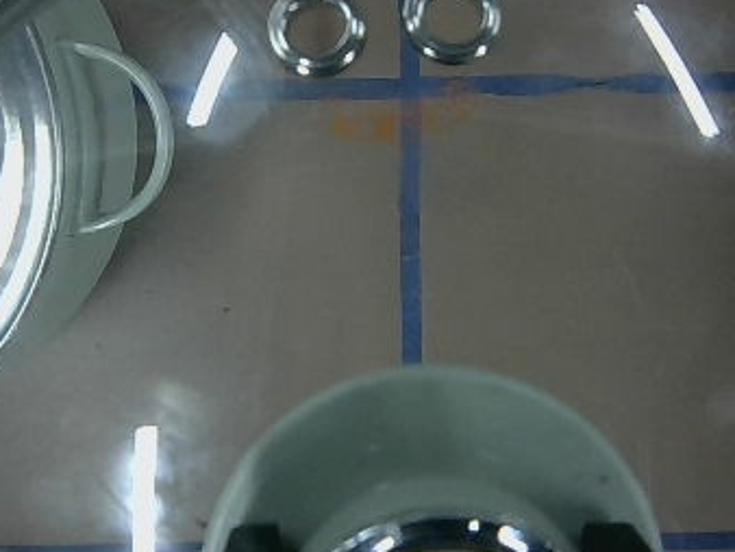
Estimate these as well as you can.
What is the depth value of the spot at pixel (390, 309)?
0.507 m
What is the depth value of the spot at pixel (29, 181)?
0.365 m
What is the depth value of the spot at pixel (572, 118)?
0.486 m
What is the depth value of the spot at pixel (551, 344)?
0.511 m
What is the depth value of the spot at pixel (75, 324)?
0.504 m
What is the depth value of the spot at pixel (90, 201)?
0.379 m
